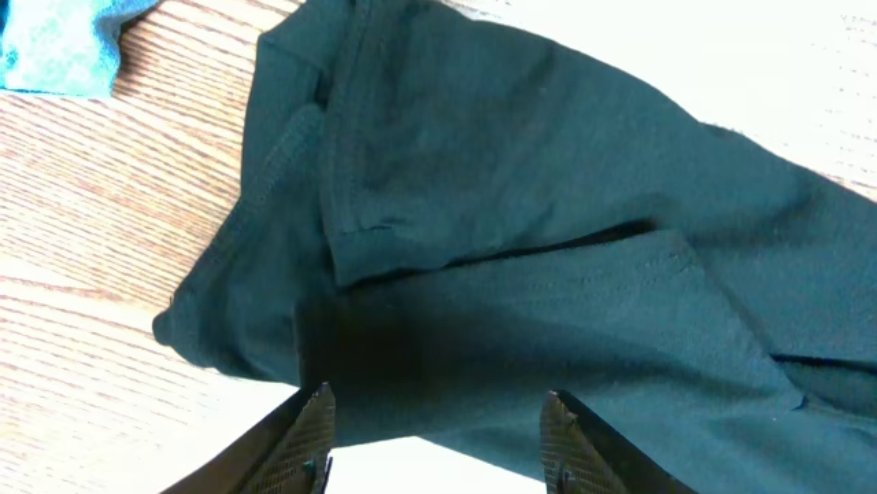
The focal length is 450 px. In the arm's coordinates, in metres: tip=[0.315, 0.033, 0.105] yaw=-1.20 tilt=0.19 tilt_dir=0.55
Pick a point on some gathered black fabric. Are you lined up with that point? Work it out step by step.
Gathered black fabric: pixel (503, 238)
Spot straight below the gripper: (446, 262)
Gap right in the image ≈ 0.024 m
Gap up in the image ≈ 0.012 m
Image right, in the arm's axes = (cos(yaw), sin(yaw)) = (cos(-1.20), sin(-1.20)) = (0.362, -0.932)
Image up, in the arm's axes = (-sin(yaw), cos(yaw)) = (0.932, 0.362)
Move = gap right × image right + gap up × image up = 0.024 × (0.362, -0.932) + 0.012 × (0.932, 0.362) = (0.020, -0.018) m
Target = tip + move = (0.315, 0.033) + (0.020, -0.018) = (0.335, 0.015) m
Length of the move = √(0.020² + (-0.018)²) = 0.027 m
Lined up (within 0.02 m)? 0.027 ≥ 0.02, so no
